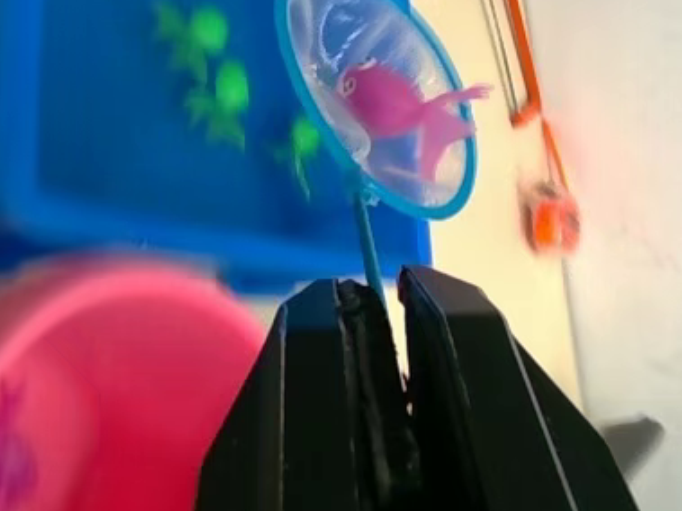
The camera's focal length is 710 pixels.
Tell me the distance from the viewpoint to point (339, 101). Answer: Depth: 7.7 inches.
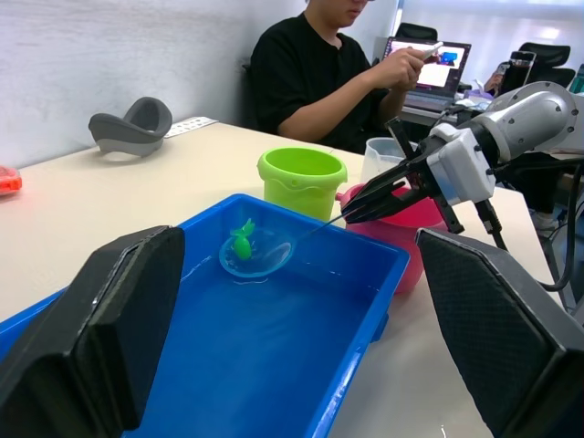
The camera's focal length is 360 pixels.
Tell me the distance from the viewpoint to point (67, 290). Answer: Depth: 2.4 inches.
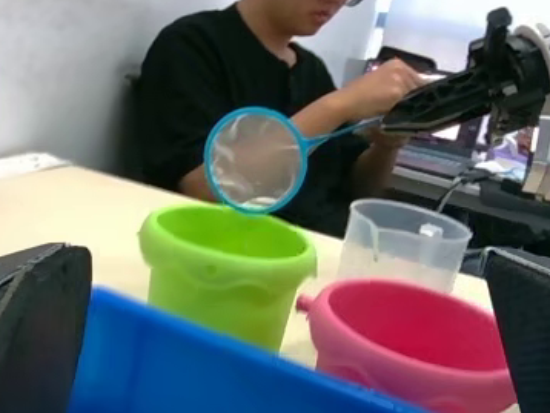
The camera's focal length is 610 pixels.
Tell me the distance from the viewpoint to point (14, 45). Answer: Depth: 32.4 inches.
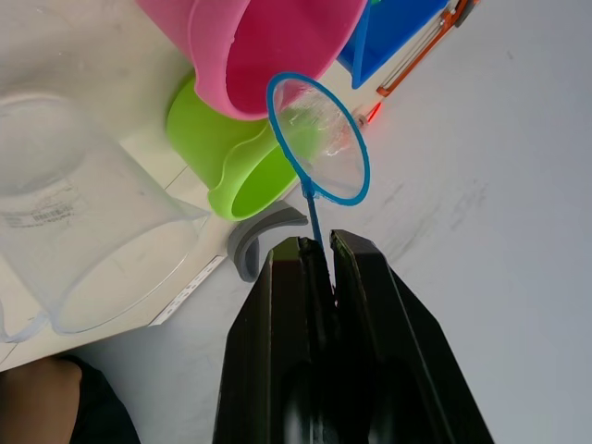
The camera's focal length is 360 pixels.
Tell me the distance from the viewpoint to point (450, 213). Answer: Depth: 29.6 inches.
